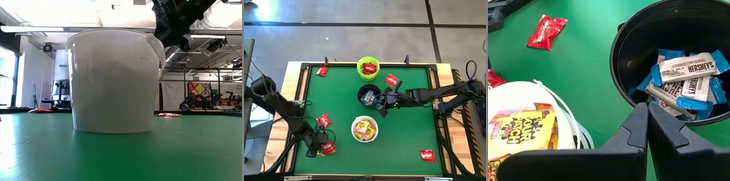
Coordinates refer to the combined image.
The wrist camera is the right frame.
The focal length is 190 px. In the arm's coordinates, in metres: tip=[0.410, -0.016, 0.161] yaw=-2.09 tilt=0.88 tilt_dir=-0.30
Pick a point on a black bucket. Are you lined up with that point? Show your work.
Black bucket: pixel (615, 61)
Going straight down, the gripper lands at: (670, 149)
Offset right in the picture ≈ -0.042 m
Offset up in the picture ≈ 0.075 m
Picture right, in the arm's axes = (cos(yaw), sin(yaw)) = (cos(-2.09), sin(-2.09)) = (-0.496, -0.868)
Picture up, in the arm's axes = (-sin(yaw), cos(yaw)) = (0.868, -0.496)
Move = offset right * picture right + offset up * picture up = -0.042 * (-0.496, -0.868) + 0.075 * (0.868, -0.496) = (0.086, -0.001) m
Target = tip + move = (0.410, -0.016) + (0.086, -0.001) = (0.496, -0.017) m
Distance to move = sqrt(0.086^2 + (-0.001)^2) = 0.086 m
Lined up (within 0.02 m)? 0.086 >= 0.02, so no
